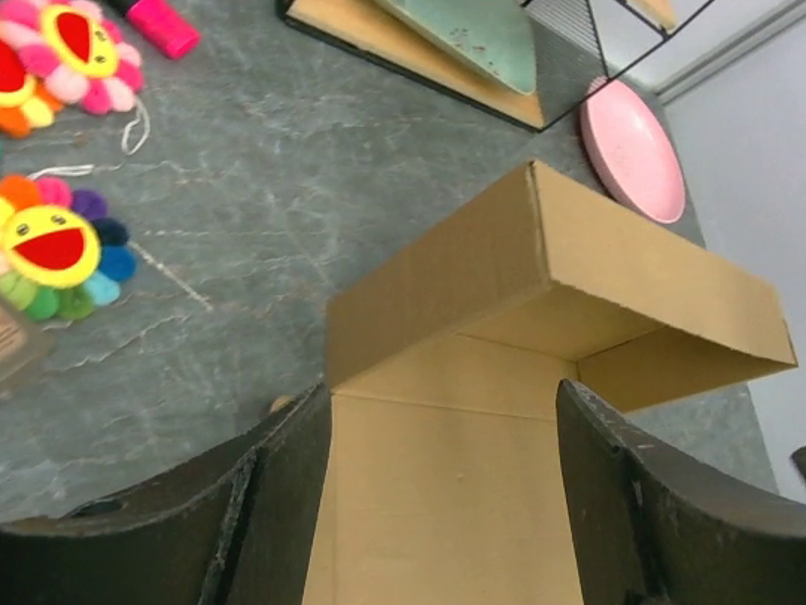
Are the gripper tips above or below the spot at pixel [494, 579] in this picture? Above.
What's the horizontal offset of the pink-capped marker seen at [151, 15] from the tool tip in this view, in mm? 176 mm left.
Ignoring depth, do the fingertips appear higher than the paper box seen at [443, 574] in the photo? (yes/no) Yes.
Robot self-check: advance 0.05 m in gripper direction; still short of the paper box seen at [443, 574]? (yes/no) No.
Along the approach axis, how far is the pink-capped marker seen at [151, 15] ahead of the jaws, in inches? 11.1 in.
